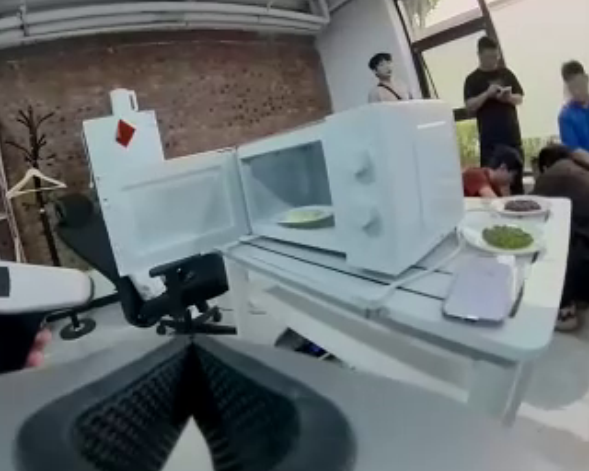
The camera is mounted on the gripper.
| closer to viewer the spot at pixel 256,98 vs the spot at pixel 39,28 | The spot at pixel 39,28. |
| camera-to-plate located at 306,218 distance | 0.60 m. |
